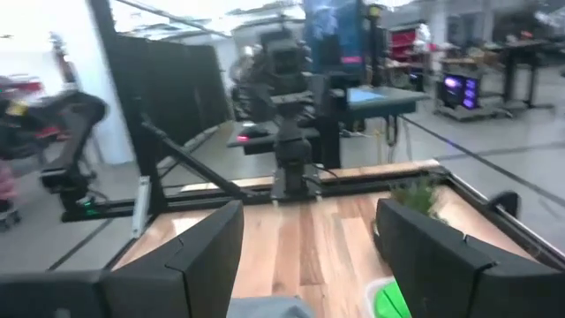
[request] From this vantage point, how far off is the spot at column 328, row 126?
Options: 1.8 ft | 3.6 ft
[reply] 3.6 ft
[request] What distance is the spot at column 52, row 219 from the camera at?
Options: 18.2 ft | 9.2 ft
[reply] 9.2 ft
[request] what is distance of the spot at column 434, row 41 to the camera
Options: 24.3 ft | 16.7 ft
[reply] 16.7 ft
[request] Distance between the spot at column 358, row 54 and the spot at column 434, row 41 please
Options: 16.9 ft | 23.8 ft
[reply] 16.9 ft
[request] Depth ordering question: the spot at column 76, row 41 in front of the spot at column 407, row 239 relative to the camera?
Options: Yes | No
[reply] No
